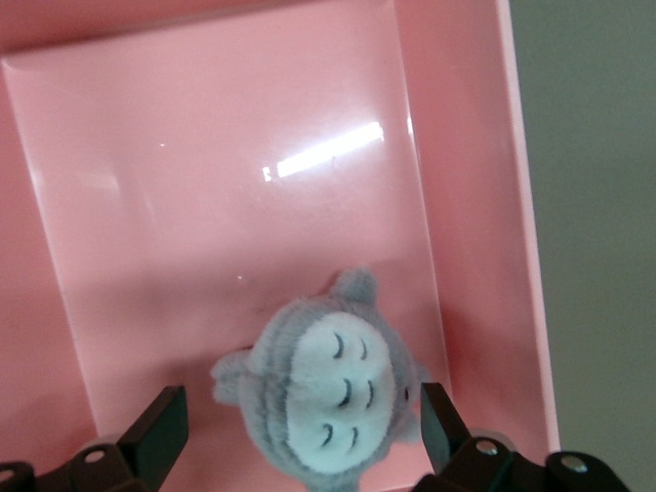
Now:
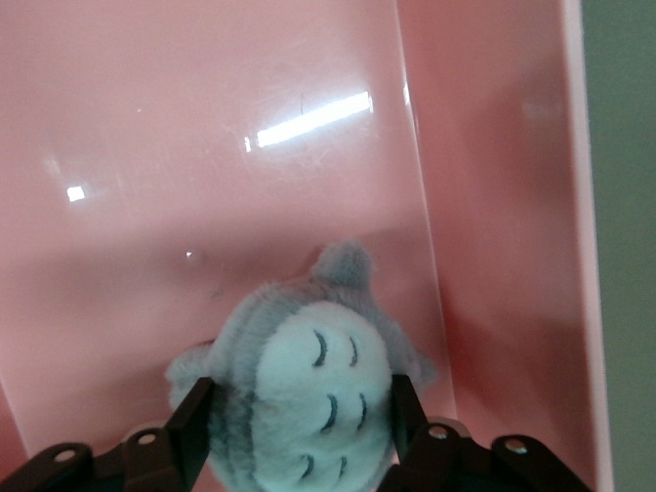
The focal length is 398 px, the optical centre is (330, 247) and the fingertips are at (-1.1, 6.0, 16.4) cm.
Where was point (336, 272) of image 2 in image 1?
[350, 291]
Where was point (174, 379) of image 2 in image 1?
[218, 376]
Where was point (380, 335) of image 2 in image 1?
[384, 339]
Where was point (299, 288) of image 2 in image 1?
[322, 302]
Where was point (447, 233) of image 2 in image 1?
[444, 260]
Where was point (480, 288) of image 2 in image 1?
[470, 306]
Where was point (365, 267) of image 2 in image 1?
[373, 288]
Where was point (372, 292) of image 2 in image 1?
[378, 308]
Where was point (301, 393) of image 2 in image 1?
[325, 377]
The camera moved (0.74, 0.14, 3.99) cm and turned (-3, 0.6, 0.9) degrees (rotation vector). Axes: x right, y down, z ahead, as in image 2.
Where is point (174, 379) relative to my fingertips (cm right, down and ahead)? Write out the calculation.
Match in image 1: (218, 376)
Lens distortion: small
Corrected for the turn = (218, 376) rotated by (3, -0.6, -0.9) degrees = (217, 355)
Disparity in x = 217 - 174 = 43 px
Pixels from centre = 217 - 330 = -113 px
Depth = (focal length * move right - pixels from centre * move ahead) / disparity = (398 * 0.74 - (-113) * 3.99) / 43 = (294.52 - (-450.87)) / 43 = 745.39 / 43 = 17.3 cm
Right of the camera = (x - centre x) * depth / focal length = (174 - 330) * 17.3 / 398 = -6.8 cm
Down from the camera = (y - centre y) * depth / focal length = (379 - 247) * 17.3 / 398 = 5.7 cm
Offset = (right, down, depth) - fingertips = (-6.8, 5.7, 17.3) - (-1.1, 6.0, 16.4) = (-5.7, -0.3, 0.9) cm
Between the fingers? no
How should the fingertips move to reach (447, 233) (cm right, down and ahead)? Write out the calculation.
Match in image 1: (444, 260)
Lens distortion: small
Corrected for the turn = (444, 260) rotated by (3, -0.6, -0.9) degrees = (440, 237)
Disparity in x = 440 - 447 = -7 px, too small to triangulate
Estimated depth ~ 17.1 cm
Right of the camera = (x - centre x) * depth / focal length = (447 - 330) * 17.1 / 398 = 5.0 cm
Down from the camera = (y - centre y) * depth / focal length = (233 - 247) * 17.1 / 398 = -0.6 cm
Offset = (right, down, depth) - fingertips = (5.0, -0.6, 17.1) - (-1.1, 6.0, 16.4) = (6.1, -6.6, 0.7) cm
Between the fingers? no
